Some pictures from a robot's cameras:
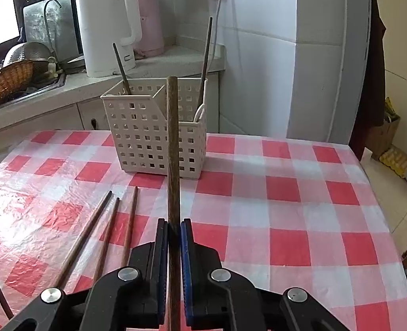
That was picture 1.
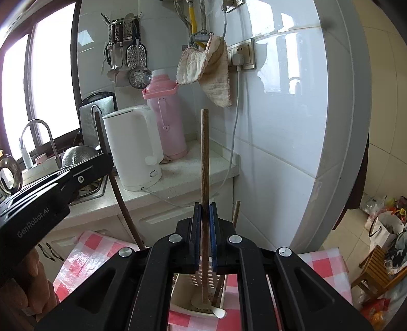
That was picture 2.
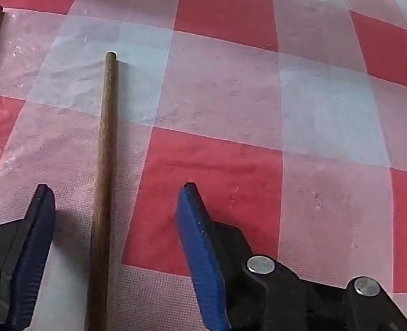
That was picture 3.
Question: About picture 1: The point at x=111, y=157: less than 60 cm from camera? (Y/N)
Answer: Y

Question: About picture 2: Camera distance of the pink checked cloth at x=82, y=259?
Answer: 31.7 cm

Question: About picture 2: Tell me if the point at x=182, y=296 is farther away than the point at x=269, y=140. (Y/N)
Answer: N

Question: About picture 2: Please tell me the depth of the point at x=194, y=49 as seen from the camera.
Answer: 42.4 cm

